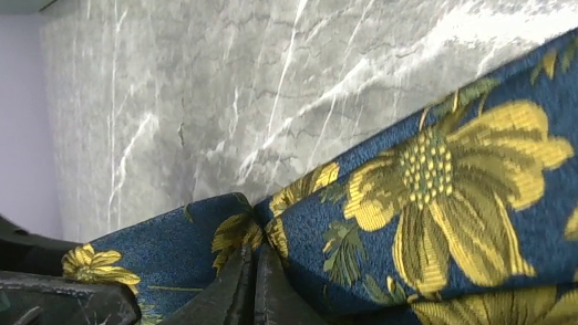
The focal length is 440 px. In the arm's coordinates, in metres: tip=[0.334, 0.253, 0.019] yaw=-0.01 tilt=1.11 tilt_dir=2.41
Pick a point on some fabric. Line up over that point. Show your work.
Fabric: pixel (467, 221)
Where the gripper would land: (258, 257)
Gap right in the image ≈ 0.077 m
Gap up in the image ≈ 0.032 m
Image right, in the arm's axes = (cos(yaw), sin(yaw)) = (cos(-0.01), sin(-0.01)) = (1.000, -0.010)
Image up, in the arm's axes = (-sin(yaw), cos(yaw)) = (0.010, 1.000)
Move = gap right · image right + gap up · image up = 0.077 · (1.000, -0.010) + 0.032 · (0.010, 1.000) = (0.077, 0.031) m
Target = tip + move = (0.334, 0.253) + (0.077, 0.031) = (0.411, 0.284) m
Length of the move = √(0.077² + 0.031²) = 0.083 m
Lined up before the move (within 0.02 m)? 0.083 ≥ 0.02, so no
